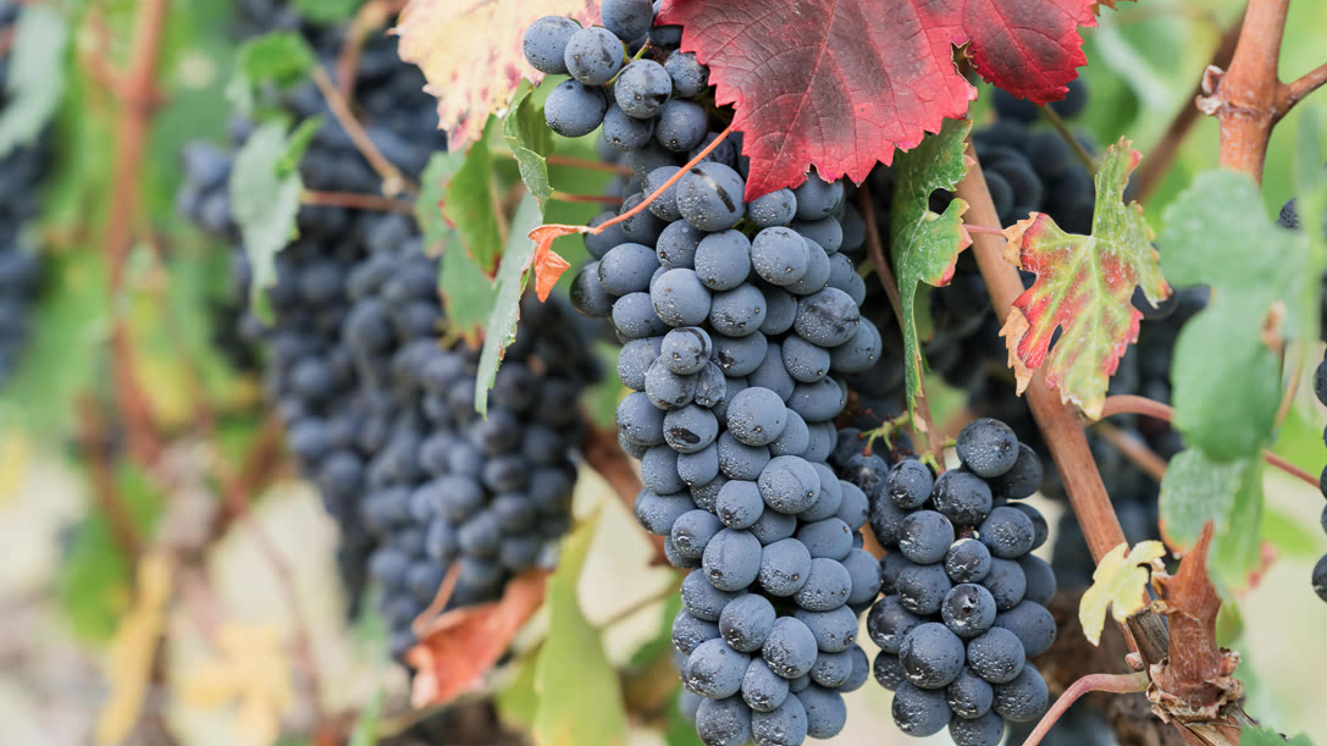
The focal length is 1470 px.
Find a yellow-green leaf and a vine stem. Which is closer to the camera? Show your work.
Yellow-green leaf: pixel (1118, 586), depth: about 32.4 cm
Vine stem: pixel (893, 296), depth: about 37.0 cm
Compare the depths: 32.4 < 37.0
Closer to the camera: yellow-green leaf
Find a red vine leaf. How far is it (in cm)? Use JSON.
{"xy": [1082, 291], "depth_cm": 34.3}
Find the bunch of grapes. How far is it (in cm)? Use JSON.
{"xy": [728, 383], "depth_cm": 34.3}
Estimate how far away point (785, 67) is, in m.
0.34
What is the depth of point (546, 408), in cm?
45.6
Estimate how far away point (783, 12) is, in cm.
34.3
